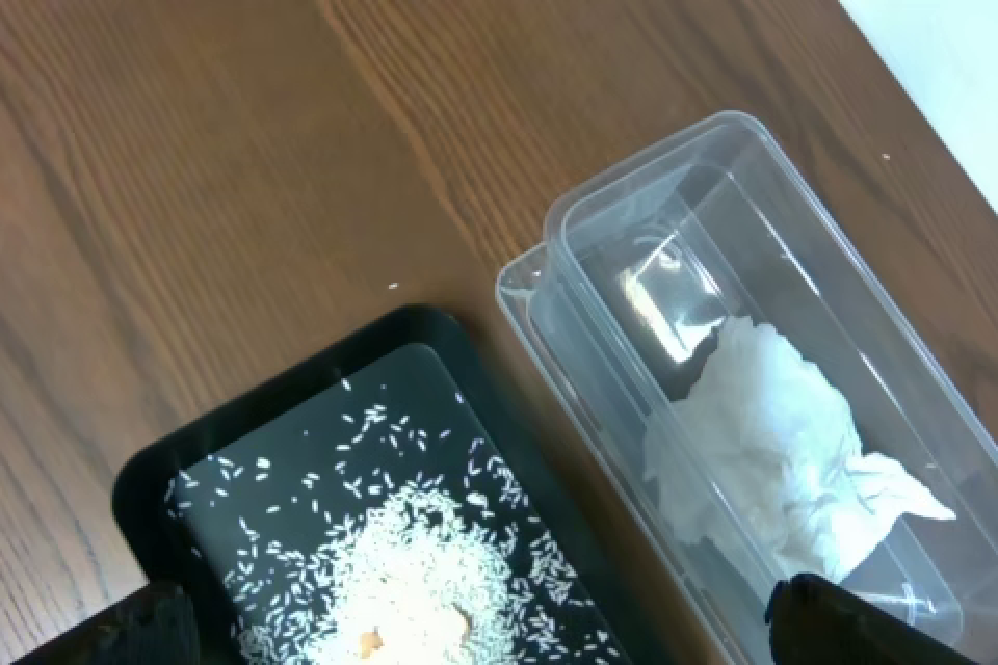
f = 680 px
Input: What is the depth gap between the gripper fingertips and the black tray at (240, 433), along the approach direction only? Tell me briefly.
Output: Approximately 9 inches.
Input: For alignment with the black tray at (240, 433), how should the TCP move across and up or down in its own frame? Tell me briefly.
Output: Go 5 inches left and 5 inches down.
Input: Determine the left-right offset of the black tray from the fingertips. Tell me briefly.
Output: Should be 5 inches left.
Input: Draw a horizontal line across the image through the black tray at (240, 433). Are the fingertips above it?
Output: No.
